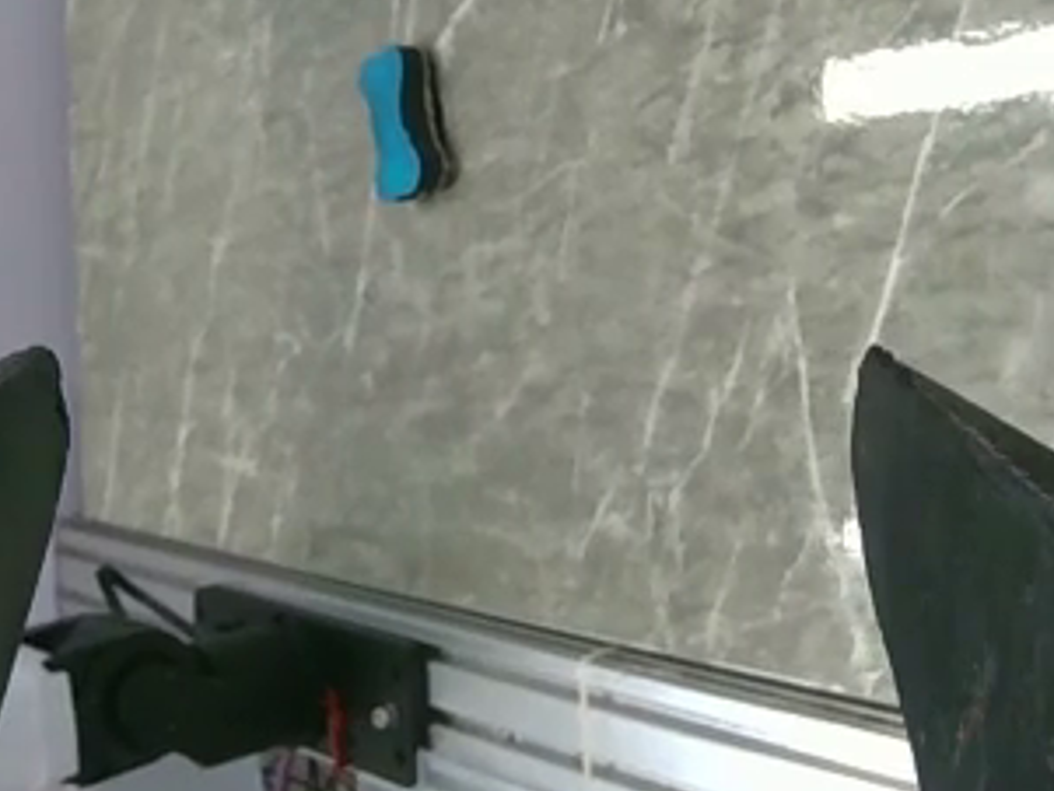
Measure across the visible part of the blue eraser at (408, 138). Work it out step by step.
True span ≈ 7.2 cm
Edge pixels: (394, 46), (418, 198)
Span in the image = √((418 − 394)² + (198 − 46)²) = 154 px
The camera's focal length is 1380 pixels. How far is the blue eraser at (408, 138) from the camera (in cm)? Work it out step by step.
Depth = focal length × true span / span in the image = 1380 × 7.2 / 154 = 64.5 cm
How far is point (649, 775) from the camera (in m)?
0.556
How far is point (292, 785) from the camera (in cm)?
73.4
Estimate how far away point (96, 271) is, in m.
0.908
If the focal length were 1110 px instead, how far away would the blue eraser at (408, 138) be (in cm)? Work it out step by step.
Depth = focal length × true span / span in the image = 1110 × 7.2 / 154 = 51.9 cm
